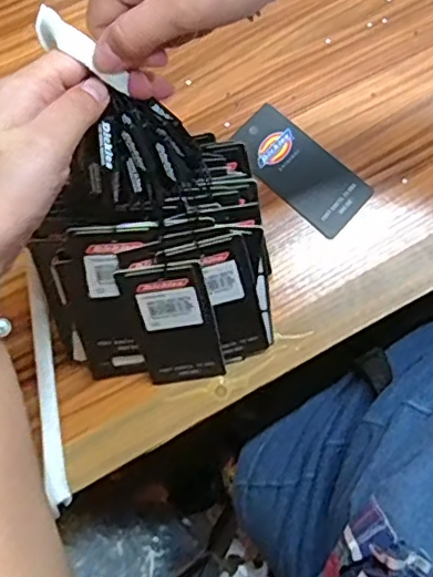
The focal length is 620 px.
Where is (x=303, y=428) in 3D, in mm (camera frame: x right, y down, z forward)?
(73, 109, 523)

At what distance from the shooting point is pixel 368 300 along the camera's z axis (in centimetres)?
43.4

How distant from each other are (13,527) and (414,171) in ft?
1.063

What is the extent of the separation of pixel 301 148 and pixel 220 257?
14.0cm

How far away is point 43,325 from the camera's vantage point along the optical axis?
42.1cm

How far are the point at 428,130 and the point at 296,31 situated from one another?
134 mm

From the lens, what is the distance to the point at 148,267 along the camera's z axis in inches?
14.10

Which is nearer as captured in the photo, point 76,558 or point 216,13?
point 216,13

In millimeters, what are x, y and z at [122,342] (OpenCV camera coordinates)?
(-57, 31, 411)

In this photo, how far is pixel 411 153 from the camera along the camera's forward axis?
1.435 feet

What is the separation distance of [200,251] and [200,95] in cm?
17.2

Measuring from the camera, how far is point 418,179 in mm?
434

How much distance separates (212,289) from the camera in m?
0.377

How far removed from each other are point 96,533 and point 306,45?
44.7 cm

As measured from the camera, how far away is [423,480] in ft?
0.980

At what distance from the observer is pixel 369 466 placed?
1.325 feet

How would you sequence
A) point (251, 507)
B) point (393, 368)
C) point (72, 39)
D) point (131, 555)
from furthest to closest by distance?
point (131, 555)
point (251, 507)
point (393, 368)
point (72, 39)

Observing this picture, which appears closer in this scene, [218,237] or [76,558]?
[218,237]

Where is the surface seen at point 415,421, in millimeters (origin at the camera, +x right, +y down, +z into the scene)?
(124, 80, 389)

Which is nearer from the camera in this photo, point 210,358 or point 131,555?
point 210,358

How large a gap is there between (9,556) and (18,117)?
0.579 ft

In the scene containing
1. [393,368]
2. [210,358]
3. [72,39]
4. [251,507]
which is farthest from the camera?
[251,507]

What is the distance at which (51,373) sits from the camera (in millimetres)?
433
